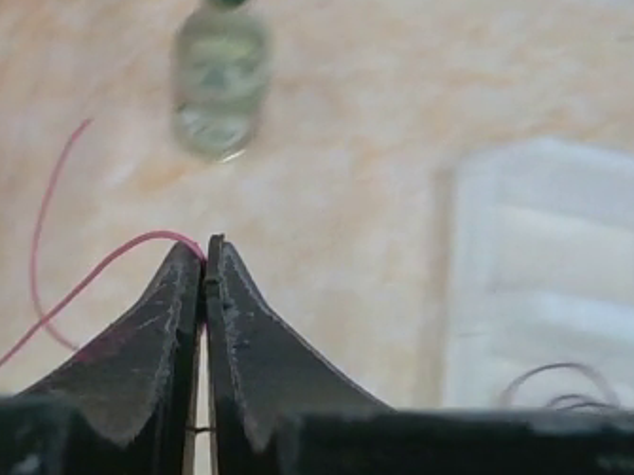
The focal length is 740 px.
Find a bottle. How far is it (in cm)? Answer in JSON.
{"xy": [220, 50], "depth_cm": 46.8}
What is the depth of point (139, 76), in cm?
60.4
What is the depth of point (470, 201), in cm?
52.3
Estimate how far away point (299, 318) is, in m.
0.512
